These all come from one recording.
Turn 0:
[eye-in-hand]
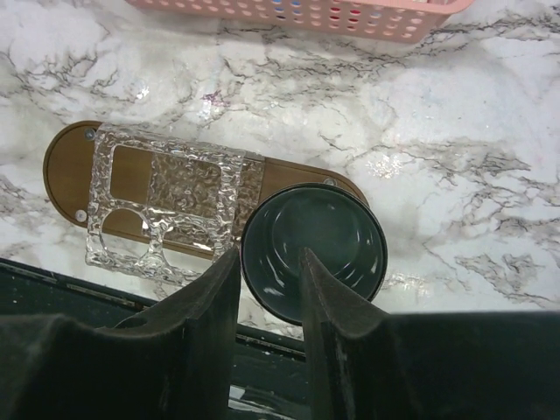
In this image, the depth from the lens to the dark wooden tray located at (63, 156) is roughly 31.7cm.
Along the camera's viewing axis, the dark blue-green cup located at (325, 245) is 29.1cm out.
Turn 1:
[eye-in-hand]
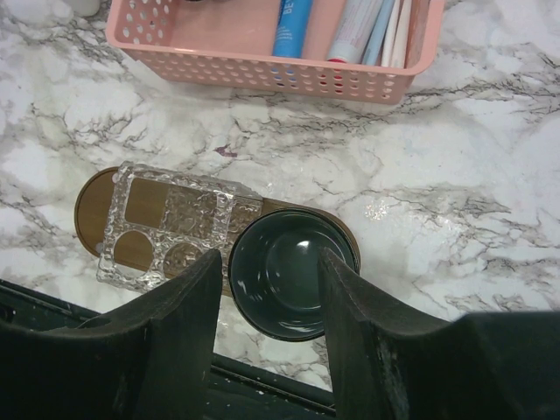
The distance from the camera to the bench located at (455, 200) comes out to 32.6cm.
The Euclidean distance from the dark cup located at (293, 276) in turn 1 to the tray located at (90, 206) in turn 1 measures 23.6cm.
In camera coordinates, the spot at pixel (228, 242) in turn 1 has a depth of 25.4cm.
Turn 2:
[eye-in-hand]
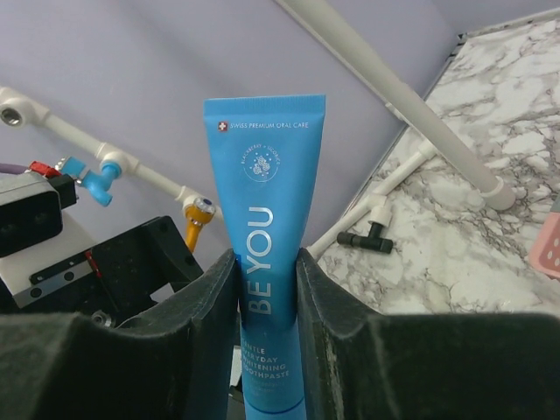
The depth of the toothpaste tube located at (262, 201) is 12.3cm.
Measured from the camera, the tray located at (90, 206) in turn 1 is 37.0cm away.
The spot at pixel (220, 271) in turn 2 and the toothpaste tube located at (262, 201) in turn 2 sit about 2.8cm from each other.
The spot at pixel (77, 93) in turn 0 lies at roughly 33.7cm from the camera.
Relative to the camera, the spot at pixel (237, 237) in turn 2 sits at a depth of 12.7cm.
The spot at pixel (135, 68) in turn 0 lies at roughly 32.8cm from the camera.
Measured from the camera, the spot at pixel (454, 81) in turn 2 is 70.2cm away.
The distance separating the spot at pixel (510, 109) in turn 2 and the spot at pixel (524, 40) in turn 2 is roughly 16.4cm.
